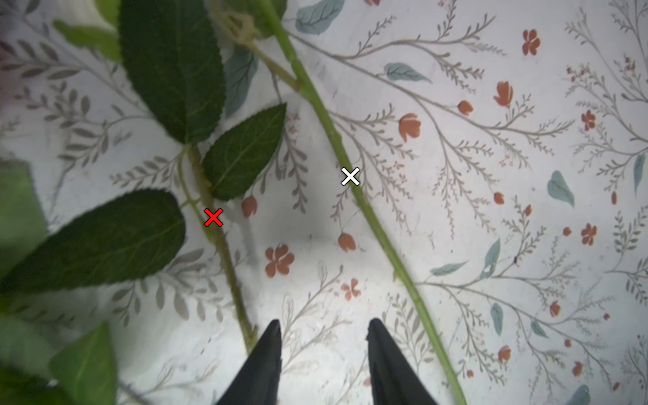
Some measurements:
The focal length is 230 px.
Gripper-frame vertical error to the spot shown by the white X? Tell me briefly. Jog 1.7 inches up.
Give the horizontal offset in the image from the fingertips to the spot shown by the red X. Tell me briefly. Something like 2.1 inches left.
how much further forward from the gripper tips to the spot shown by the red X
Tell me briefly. Roughly 1.5 inches ahead of the tips.
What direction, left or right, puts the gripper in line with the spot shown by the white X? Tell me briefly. Easy: right.
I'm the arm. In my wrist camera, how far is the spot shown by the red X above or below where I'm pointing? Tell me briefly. Jog 1.2 inches up.
